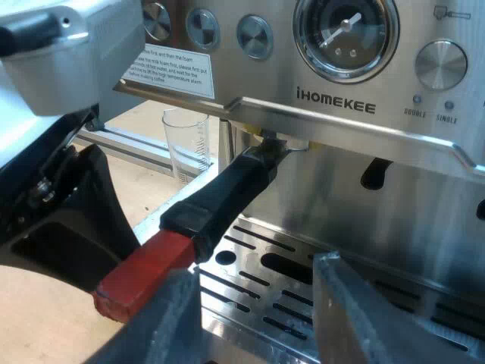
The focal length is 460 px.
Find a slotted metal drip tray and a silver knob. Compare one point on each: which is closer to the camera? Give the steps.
Slotted metal drip tray: at (256, 277), depth ≈ 39.0 cm
Silver knob: at (442, 64), depth ≈ 18.4 cm
Comparison: 18.4 < 39.0
Answer: silver knob
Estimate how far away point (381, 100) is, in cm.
20.5
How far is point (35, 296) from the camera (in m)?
0.460
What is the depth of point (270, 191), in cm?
42.3
